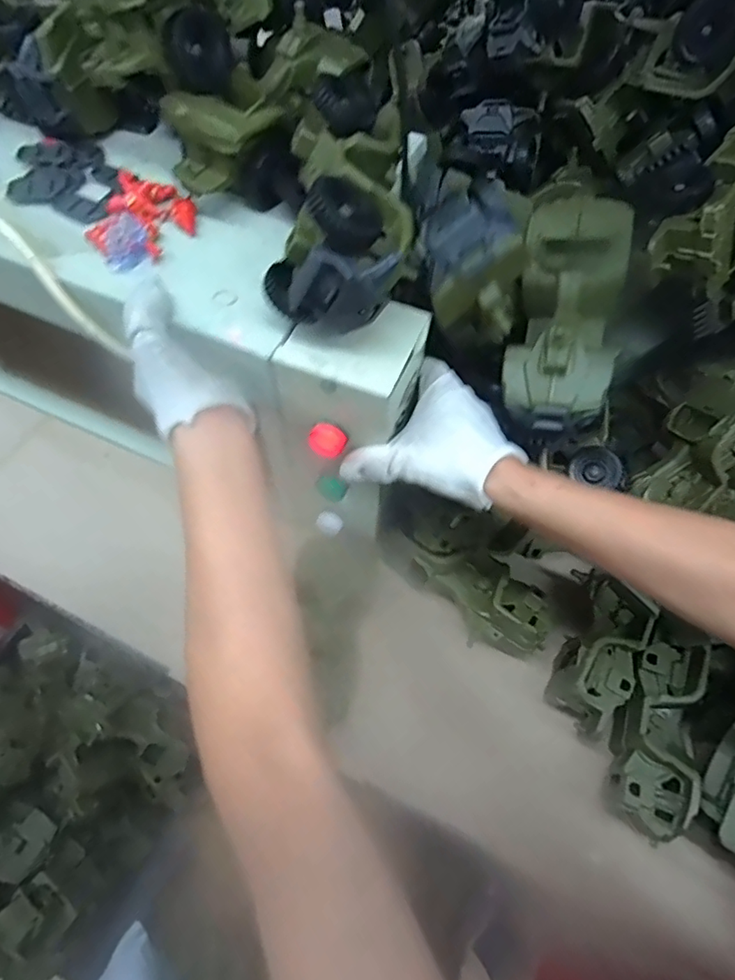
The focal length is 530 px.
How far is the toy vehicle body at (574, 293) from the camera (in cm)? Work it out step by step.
Edge pixels: (589, 193), (549, 417)
Actual size ≈ 18.1 cm
Apparent size = √((589 - 549)² + (417 - 193)²) = 228 px
Distance = focal length · actual size / apparent size = 530 · 18.1 / 228 = 42.1 cm
